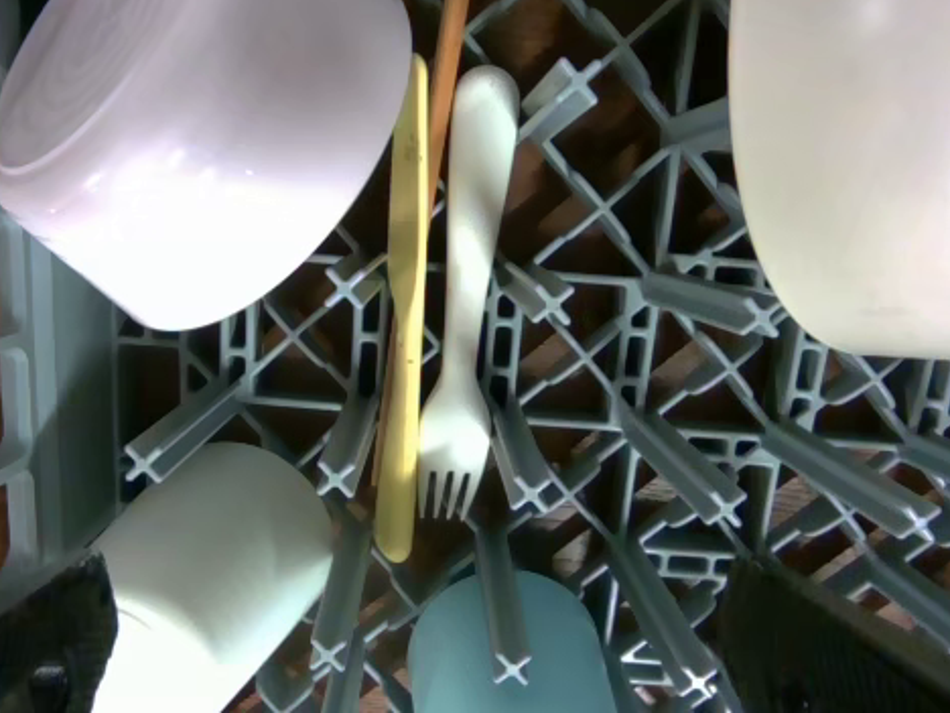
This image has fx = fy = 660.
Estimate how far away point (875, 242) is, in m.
0.138
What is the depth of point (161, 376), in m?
0.260
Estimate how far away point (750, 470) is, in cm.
26.3
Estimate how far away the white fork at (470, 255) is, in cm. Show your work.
Physical size ≈ 16.3 cm
Edge pixels: (447, 517), (488, 66)
Size in the image = √((488 − 447)² + (517 − 66)²) = 453 px
Distance = focal length × physical size / size in the image = 660 × 16.3 / 453 = 23.7 cm
